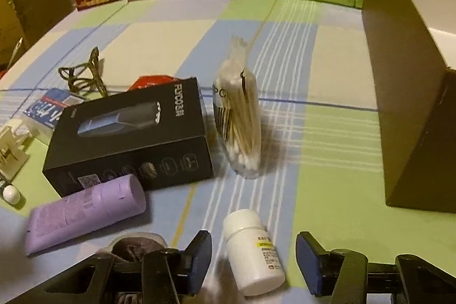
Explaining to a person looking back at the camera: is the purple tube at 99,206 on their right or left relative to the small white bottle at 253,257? Right
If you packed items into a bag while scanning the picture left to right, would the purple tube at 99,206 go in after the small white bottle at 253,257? No
